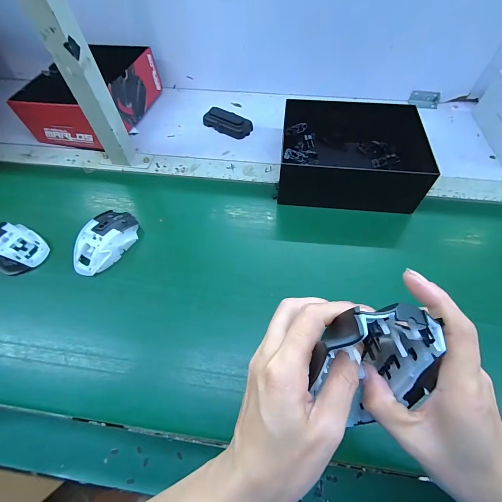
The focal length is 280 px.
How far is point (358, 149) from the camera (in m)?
0.459
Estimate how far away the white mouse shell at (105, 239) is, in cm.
43.7
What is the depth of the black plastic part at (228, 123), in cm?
59.2
